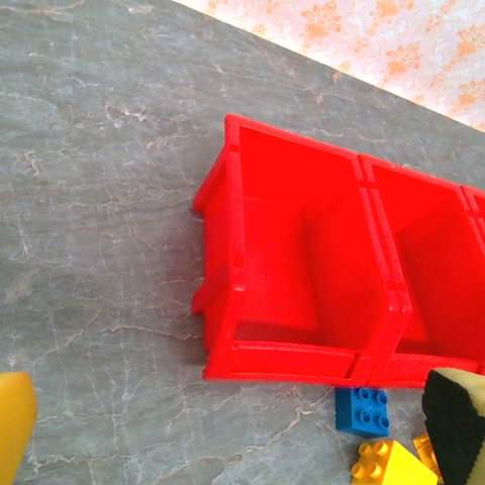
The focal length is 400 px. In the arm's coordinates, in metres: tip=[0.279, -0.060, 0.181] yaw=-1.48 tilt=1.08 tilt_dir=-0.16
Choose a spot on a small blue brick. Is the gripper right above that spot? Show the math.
Small blue brick: at (363, 409)
Going straight down, the gripper lands at: (103, 453)
Error right in the picture ≈ 0.174 m
Error up in the picture ≈ 0.031 m
Picture right, in the arm's axes = (cos(yaw), sin(yaw)) = (cos(-1.48), sin(-1.48)) = (0.091, -0.996)
Picture up, in the arm's axes = (-sin(yaw), cos(yaw)) = (0.996, 0.091)
Move = error right × picture right + error up × picture up = 0.174 × (0.091, -0.996) + 0.031 × (0.996, 0.091) = (0.047, -0.170) m
Goal = tip + move = (0.279, -0.060) + (0.047, -0.170) = (0.326, -0.230) m
Distance to move = √(0.047² + (-0.170)²) = 0.176 m
Lined up (within 0.02 m)? 0.176 ≥ 0.02, so no
